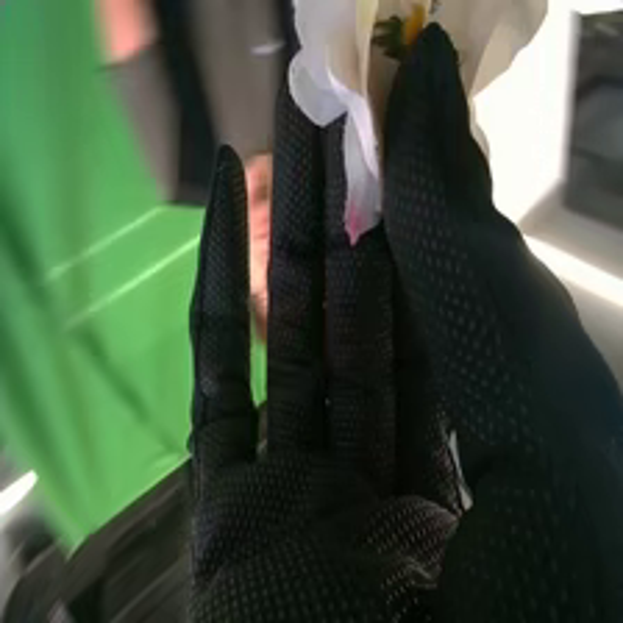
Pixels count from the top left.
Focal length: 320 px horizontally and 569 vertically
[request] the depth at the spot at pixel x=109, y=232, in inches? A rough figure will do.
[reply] 44 in
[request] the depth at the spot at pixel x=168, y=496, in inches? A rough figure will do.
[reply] 86 in
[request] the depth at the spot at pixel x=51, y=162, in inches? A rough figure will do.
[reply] 41 in
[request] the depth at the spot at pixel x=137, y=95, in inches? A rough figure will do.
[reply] 26 in
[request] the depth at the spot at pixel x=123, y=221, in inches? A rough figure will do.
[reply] 45 in
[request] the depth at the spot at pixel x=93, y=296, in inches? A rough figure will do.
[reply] 44 in
